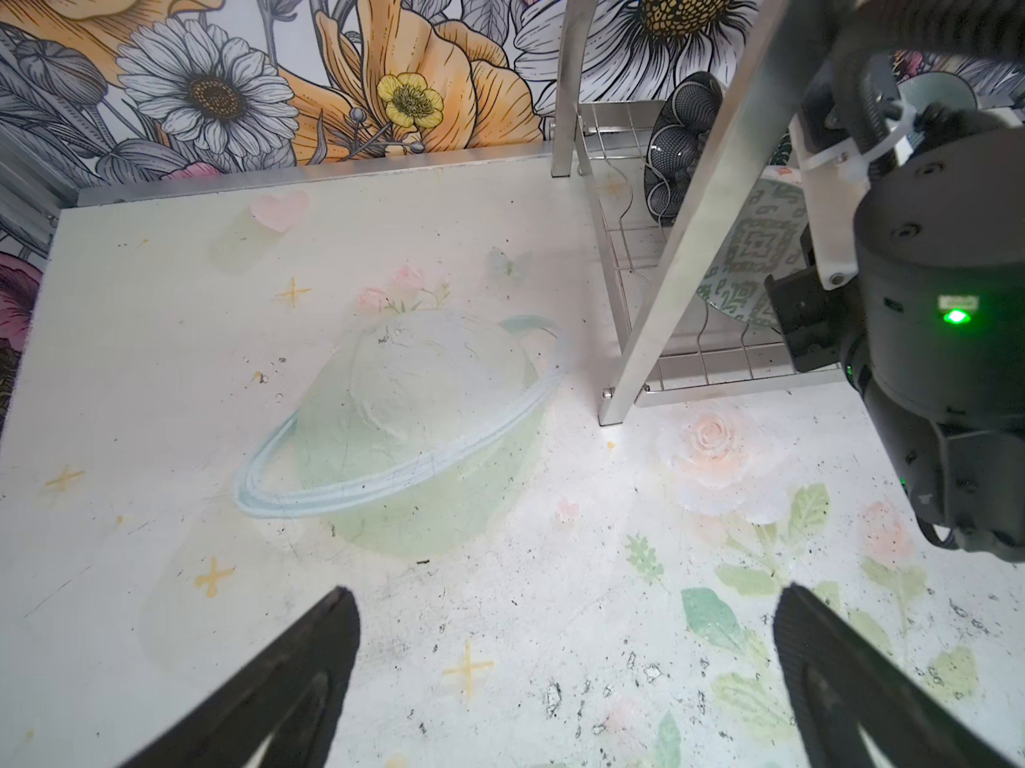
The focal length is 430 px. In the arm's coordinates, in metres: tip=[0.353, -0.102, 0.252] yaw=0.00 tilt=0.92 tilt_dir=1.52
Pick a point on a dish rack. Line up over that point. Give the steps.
Dish rack: at (669, 326)
Going straight down, the gripper lands at: (543, 603)
Gap right in the picture: about 0.061 m
Gap up in the picture: about 0.125 m
Picture right, in the arm's axes = (cos(yaw), sin(yaw)) = (cos(0.00), sin(0.00)) = (1.000, 0.000)
Picture up, in the arm's axes = (-sin(yaw), cos(yaw)) = (0.000, 1.000)
Move = gap right * picture right + gap up * picture up = 0.061 * (1.000, 0.000) + 0.125 * (0.000, 1.000) = (0.061, 0.125) m
Goal = tip + move = (0.353, -0.102) + (0.061, 0.125) = (0.414, 0.023) m
Distance to move = sqrt(0.061^2 + 0.125^2) = 0.139 m
Lined up before the move (within 0.02 m)? 0.139 >= 0.02, so no
